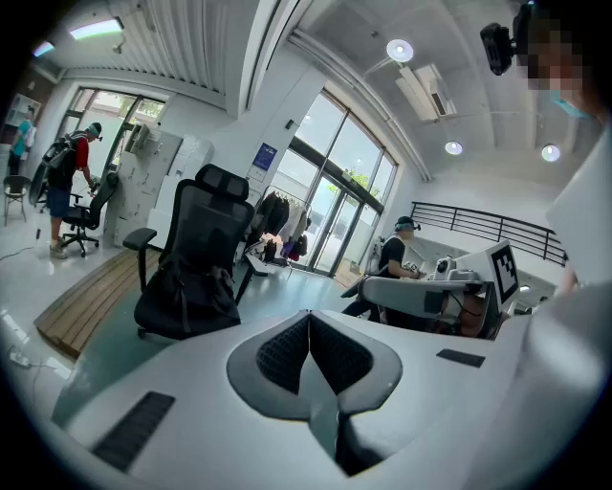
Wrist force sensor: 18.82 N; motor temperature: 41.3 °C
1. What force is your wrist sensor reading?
18.82 N
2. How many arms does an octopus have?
Eight
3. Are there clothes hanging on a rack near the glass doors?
Yes, there are
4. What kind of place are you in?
A bright indoor workspace
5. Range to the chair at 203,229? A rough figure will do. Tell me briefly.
The chair at 203,229 is at a depth of 80 centimetres.
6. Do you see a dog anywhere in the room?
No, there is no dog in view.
